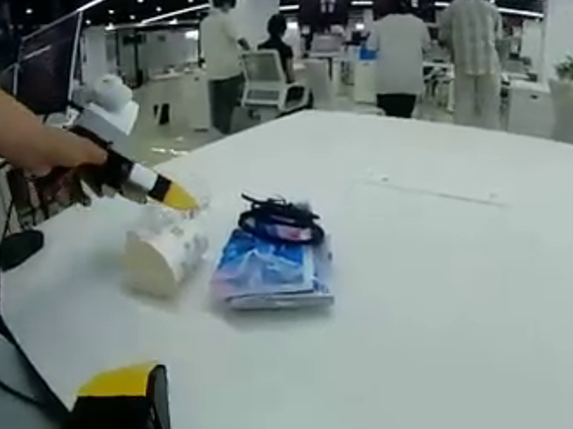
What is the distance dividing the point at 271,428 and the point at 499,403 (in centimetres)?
17.2

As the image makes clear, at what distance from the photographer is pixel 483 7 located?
6.878 ft

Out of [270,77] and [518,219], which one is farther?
[270,77]

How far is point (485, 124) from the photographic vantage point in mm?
2439

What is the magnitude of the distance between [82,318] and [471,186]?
0.635 metres

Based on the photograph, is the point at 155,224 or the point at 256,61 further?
the point at 256,61

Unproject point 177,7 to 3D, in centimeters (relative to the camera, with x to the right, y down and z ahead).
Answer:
(-203.3, -341.6, 537.7)

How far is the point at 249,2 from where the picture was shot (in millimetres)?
5196

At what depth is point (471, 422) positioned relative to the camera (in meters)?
0.209

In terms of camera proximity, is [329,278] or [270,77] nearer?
[329,278]

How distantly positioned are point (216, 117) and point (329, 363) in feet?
13.257

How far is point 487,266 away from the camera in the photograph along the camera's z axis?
15.06 inches

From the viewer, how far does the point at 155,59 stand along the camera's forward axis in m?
5.400

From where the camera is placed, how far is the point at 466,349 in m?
0.275

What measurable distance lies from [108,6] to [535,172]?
273.96 inches

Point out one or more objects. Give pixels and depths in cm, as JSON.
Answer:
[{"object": "white cup", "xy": [158, 256], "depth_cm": 36.6}]

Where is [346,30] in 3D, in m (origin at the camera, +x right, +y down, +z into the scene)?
(0.537, -1.904, 3.437)

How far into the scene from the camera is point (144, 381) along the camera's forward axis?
96 mm
